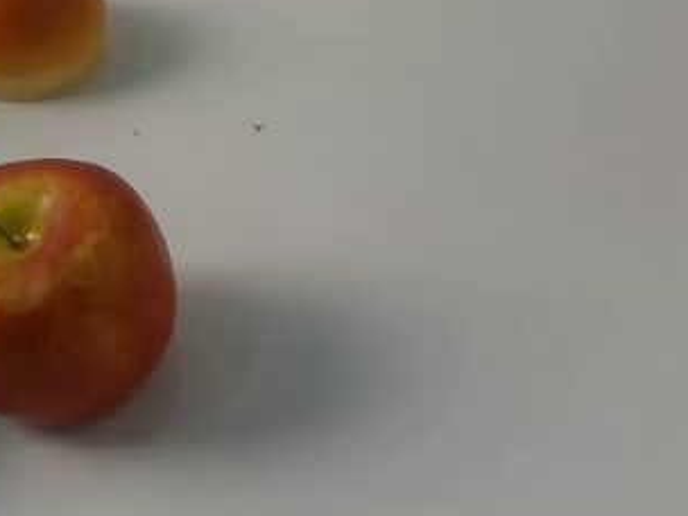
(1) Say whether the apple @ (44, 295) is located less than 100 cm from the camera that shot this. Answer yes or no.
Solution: Yes.
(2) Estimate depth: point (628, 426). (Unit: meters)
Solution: Approximately 0.430 m.
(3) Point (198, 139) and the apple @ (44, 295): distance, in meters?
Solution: Approximately 0.136 m.
